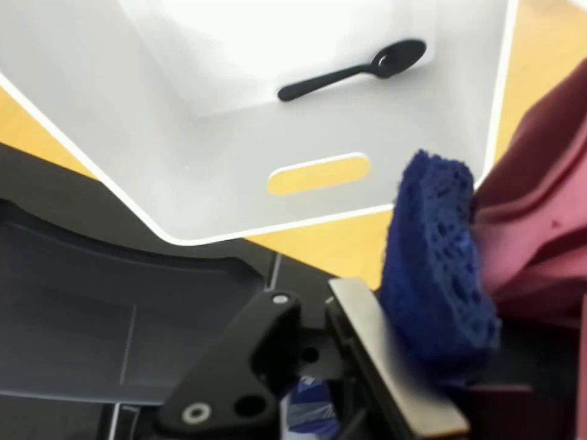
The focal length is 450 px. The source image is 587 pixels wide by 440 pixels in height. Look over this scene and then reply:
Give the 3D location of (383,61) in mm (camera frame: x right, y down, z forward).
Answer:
(91, -160, 448)

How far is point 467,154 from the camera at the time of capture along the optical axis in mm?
383

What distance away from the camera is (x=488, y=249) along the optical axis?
11.6 centimetres

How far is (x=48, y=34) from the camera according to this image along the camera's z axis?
0.314m

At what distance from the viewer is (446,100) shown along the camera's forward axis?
16.58 inches

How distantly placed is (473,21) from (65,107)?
0.955 feet

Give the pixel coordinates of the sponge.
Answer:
[438, 262]

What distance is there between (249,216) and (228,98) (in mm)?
146

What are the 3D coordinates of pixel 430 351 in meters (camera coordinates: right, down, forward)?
(0.028, 0.027, 0.091)

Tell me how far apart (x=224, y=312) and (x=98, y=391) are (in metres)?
0.252

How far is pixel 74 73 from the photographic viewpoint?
33.6cm

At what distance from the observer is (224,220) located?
1.438ft

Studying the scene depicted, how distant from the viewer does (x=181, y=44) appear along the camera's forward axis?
0.437m

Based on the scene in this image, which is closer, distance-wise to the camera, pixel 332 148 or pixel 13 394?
pixel 332 148

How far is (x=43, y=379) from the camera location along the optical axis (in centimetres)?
78.6

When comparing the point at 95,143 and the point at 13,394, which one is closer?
the point at 95,143

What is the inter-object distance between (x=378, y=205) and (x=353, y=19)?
177 mm
